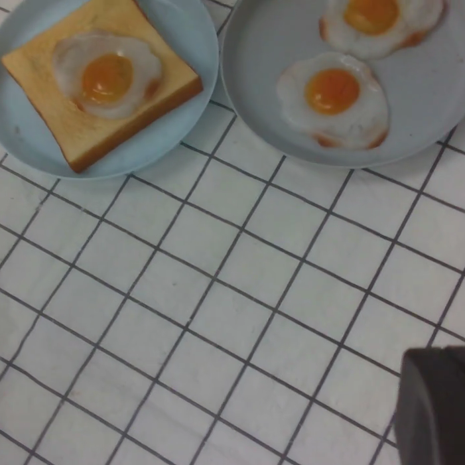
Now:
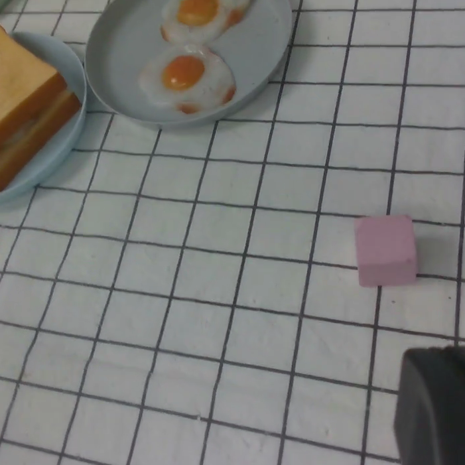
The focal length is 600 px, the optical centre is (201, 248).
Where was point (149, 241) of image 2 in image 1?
[239, 289]
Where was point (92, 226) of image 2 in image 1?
[181, 247]
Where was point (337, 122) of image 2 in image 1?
out of view
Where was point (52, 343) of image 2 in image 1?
[108, 367]
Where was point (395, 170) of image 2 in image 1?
out of view
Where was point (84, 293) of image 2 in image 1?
[154, 322]
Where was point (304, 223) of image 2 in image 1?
[418, 332]
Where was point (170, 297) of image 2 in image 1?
[246, 362]
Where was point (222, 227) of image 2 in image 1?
[325, 302]
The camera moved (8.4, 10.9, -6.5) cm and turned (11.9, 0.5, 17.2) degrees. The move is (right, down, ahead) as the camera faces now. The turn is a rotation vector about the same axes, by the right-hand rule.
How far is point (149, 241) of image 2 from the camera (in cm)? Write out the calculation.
In image 1: (239, 289)
Lens distortion: small
Corrected for the turn = (239, 289) rotated by (-11.9, -0.5, -17.2) degrees = (265, 403)
Parallax in y = 403 - 241 = 162 px
Pixels from centre = 403 - 248 = 155 px
Depth = (focal length * move down - pixels from centre * move ahead) / parallax = (600 * 10.9 - 155 * (-6.5)) / 162 = (6540 - (-1007.5)) / 162 = 7547.5 / 162 = 46.6 cm
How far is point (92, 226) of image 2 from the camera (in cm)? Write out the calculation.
In image 1: (181, 247)
Lens distortion: small
Corrected for the turn = (181, 247) rotated by (-11.9, -0.5, -17.2) degrees = (195, 378)
Parallax in y = 378 - 226 = 152 px
Pixels from centre = 378 - 248 = 130 px
Depth = (focal length * move down - pixels from centre * move ahead) / parallax = (600 * 10.9 - 130 * (-6.5)) / 152 = (6540 - (-845)) / 152 = 7385 / 152 = 48.6 cm
